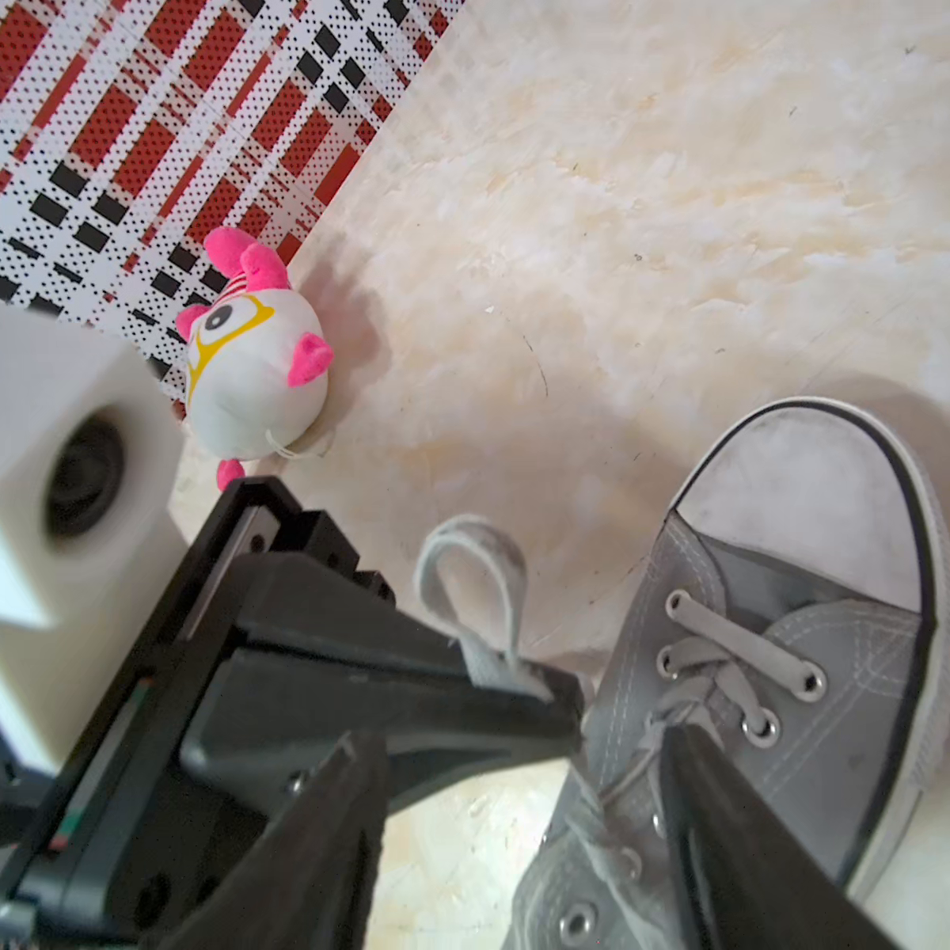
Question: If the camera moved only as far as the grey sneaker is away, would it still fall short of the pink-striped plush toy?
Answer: Yes

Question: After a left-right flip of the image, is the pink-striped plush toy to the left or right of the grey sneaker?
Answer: Right

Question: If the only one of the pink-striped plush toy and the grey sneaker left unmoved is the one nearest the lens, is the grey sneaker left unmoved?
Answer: Yes

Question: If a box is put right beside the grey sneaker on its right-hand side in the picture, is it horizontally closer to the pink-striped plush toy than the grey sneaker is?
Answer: No

